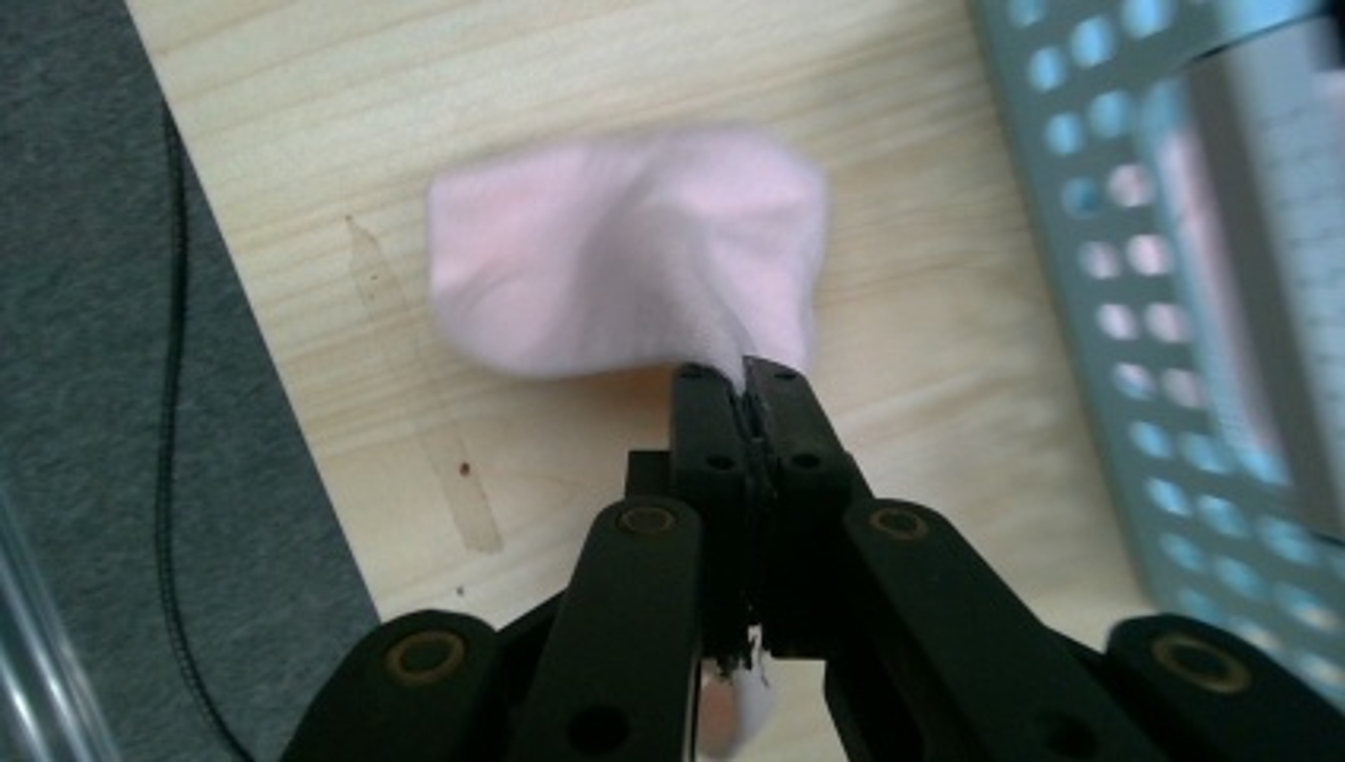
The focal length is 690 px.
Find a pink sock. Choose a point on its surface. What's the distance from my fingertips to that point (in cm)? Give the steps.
Where the fingertips would meet: at (731, 427), depth ≈ 11.4 cm
Pink sock: at (626, 271), depth ≈ 15.2 cm
Ahead = object depth − fingertip depth = 15.2 − 11.4 = 3.8 cm
Right of the fingertips ≈ -2.0 cm
Down from the fingertips ≈ -3.2 cm
Total distance = √(ahead² + right² + down²) = √(3.8² + (-2.0)² + (-3.2)²) = 5.4 cm
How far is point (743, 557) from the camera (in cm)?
8.3
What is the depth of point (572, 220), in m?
0.163
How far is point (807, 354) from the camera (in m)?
0.161
